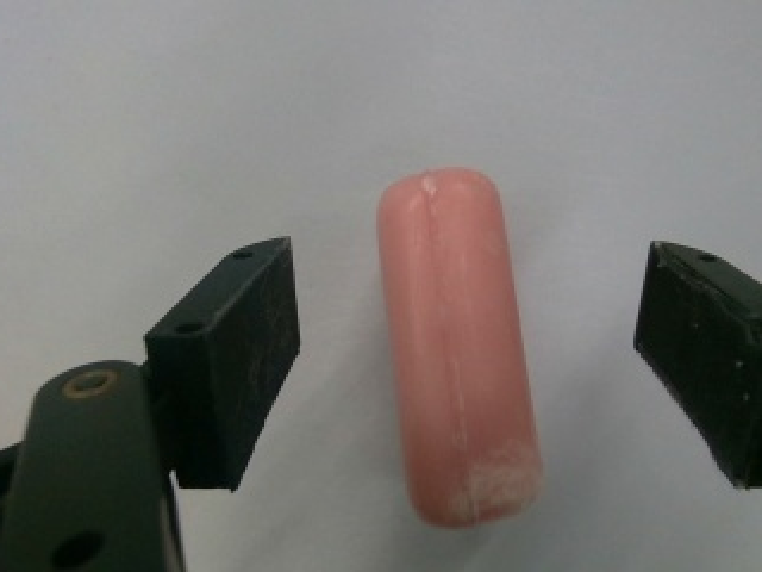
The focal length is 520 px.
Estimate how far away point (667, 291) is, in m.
0.099
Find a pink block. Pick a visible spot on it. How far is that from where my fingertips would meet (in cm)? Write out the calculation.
Where the fingertips would meet: at (458, 263), depth ~ 10.8 cm
Pink block: at (467, 434), depth ~ 10.6 cm
Ahead = object depth - fingertip depth = 10.6 - 10.8 = -0.2 cm
Right of the fingertips ~ 0.2 cm
Down from the fingertips ~ 3.5 cm
Total distance = sqrt(ahead**2 + right**2 + down**2) = sqrt((-0.2)**2 + 0.2**2 + 3.5**2) = 3.5 cm
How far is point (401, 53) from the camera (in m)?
0.179
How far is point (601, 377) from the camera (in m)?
0.163
